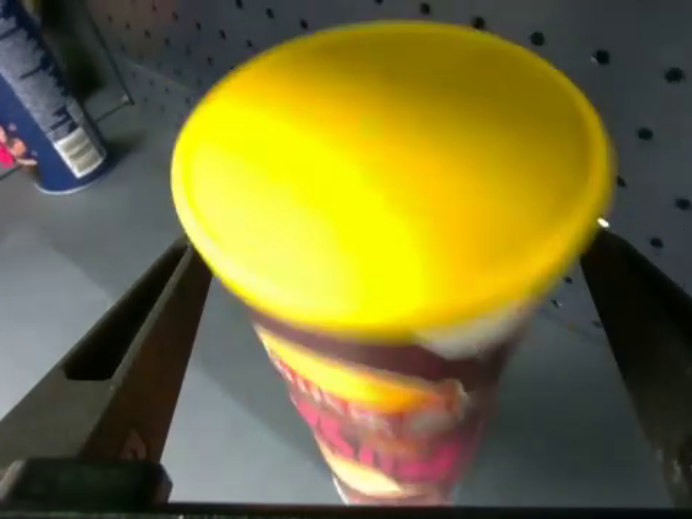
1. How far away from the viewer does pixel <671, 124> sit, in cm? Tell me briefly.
Approximately 18.7 cm.
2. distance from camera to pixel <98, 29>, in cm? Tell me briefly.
I'd estimate 43.4 cm.
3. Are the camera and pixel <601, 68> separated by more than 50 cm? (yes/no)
no
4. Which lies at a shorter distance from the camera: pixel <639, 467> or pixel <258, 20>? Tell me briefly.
Pixel <639, 467> is closer.
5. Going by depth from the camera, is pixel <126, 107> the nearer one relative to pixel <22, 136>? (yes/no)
no
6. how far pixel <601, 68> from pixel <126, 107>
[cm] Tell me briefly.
Roughly 43.2 cm.
